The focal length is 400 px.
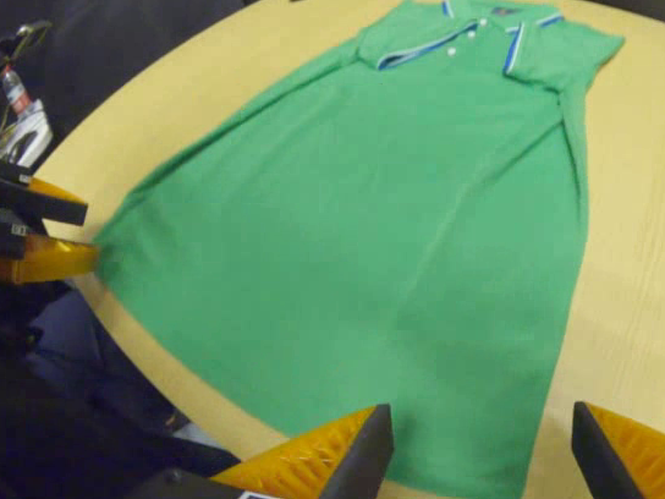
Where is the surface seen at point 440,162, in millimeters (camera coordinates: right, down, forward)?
(80, -76, 283)

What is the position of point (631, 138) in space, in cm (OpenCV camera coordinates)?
(24.2, -11.0, 24.6)

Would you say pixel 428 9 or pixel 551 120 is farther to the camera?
pixel 428 9

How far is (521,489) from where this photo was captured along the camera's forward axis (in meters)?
0.15

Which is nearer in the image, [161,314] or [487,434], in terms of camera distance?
[487,434]

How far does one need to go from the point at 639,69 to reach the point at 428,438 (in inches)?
18.56

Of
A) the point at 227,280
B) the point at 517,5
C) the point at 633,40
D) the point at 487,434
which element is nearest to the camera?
the point at 487,434

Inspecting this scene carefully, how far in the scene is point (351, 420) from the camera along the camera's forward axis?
0.455 feet

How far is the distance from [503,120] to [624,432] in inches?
11.44

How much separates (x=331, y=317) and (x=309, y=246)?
0.06 metres

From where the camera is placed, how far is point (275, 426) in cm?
20.8

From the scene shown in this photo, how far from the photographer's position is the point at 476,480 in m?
0.16

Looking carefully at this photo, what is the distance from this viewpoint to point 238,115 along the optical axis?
392 mm

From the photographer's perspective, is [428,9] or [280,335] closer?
[280,335]

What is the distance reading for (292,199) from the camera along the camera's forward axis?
0.987ft

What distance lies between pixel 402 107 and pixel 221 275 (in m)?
0.23

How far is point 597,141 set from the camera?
255mm

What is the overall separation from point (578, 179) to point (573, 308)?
0.12 metres

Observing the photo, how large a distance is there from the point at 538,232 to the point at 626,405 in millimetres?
135

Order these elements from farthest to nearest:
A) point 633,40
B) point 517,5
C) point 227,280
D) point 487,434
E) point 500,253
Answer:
point 517,5
point 633,40
point 227,280
point 500,253
point 487,434

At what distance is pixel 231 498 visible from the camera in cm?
7.9

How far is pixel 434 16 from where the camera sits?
447 mm

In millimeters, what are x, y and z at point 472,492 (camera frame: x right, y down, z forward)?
(56, 140, 154)
